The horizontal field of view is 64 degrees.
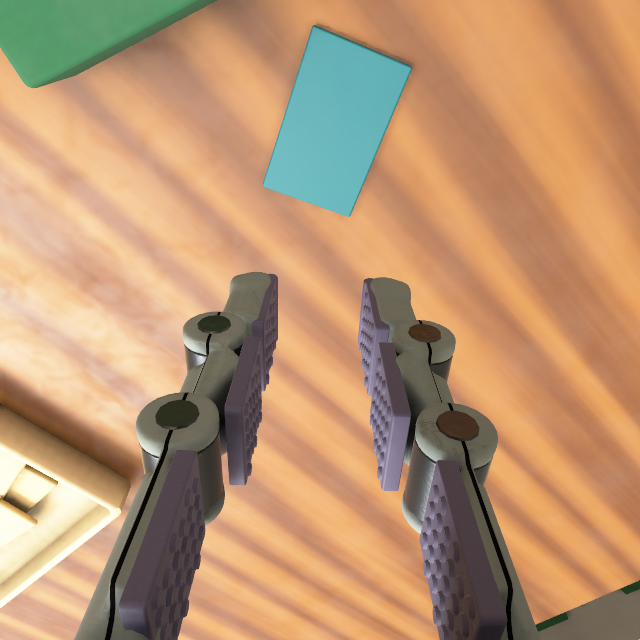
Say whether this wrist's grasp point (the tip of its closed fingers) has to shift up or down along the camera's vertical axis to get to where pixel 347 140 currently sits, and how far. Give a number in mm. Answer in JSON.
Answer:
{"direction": "up", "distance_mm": 114}

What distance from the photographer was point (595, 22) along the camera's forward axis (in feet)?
0.921

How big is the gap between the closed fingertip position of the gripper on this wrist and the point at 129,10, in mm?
190

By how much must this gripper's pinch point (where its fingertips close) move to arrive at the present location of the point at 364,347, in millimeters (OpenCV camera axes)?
(13, 2, 3)

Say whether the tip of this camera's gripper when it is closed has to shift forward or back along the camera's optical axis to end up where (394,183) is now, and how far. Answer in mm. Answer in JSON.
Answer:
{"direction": "forward", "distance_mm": 187}

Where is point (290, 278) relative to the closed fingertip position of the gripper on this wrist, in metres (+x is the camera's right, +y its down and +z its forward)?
(-0.020, -0.035, 0.223)

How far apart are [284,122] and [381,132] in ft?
0.190

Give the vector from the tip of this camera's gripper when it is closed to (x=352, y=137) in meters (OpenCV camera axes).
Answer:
(0.020, -0.115, 0.170)

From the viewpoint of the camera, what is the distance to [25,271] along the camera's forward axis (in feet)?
1.181

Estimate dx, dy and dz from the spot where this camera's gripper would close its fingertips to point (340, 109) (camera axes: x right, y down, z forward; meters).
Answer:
(0.012, -0.129, 0.161)

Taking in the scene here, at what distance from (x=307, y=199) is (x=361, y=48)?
0.299 feet

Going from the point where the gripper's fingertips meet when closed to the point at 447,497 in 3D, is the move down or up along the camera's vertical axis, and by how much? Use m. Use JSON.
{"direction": "down", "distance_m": 0.023}

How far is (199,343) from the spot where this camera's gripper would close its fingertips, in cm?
3.6

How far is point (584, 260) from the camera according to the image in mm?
356

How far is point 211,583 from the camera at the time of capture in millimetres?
560

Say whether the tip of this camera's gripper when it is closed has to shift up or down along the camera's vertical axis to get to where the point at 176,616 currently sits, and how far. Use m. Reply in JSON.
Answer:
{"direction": "down", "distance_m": 0.039}

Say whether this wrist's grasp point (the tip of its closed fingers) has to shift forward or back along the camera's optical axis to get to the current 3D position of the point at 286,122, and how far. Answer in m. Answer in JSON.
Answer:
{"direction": "forward", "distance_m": 0.165}

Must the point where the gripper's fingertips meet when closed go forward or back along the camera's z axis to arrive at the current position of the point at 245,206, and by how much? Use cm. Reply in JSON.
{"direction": "forward", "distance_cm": 19.5}

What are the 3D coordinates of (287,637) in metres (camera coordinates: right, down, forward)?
(-0.039, 0.382, 0.620)

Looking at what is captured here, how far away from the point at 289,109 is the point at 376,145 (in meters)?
0.056
